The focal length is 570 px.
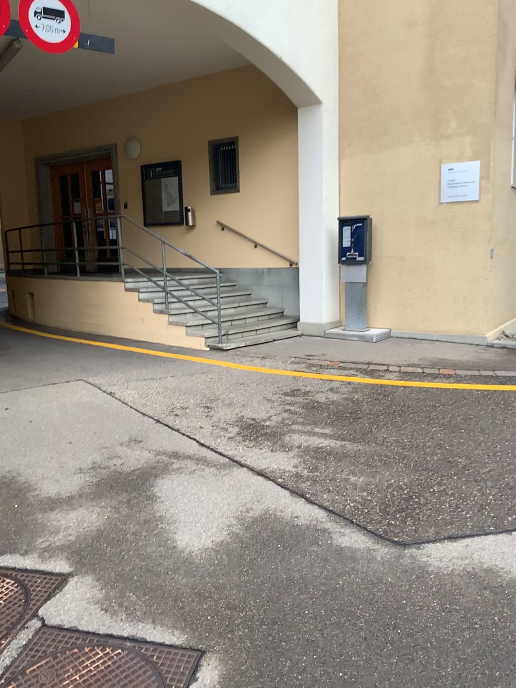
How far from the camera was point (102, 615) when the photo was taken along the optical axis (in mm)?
2357

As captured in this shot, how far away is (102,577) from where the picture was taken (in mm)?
2609

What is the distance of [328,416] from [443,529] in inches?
72.0

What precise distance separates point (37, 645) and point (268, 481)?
1.69m

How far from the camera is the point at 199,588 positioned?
2.53 metres

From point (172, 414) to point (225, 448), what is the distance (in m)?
0.88

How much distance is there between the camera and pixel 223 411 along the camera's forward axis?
490 cm

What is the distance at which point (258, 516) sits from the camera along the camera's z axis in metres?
3.16

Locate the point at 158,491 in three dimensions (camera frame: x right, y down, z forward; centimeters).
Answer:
(-59, 94, 344)

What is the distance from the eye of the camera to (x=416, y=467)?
375 cm

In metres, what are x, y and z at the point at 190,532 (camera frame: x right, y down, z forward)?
(-0.35, 1.03, 2.99)

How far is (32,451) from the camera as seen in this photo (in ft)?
13.2

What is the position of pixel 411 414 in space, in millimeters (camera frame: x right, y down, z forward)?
(1295, 650, 4789)

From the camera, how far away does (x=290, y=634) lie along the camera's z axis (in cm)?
224

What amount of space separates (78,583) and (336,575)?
117cm

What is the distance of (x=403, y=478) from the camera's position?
360cm

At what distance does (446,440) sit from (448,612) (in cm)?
197
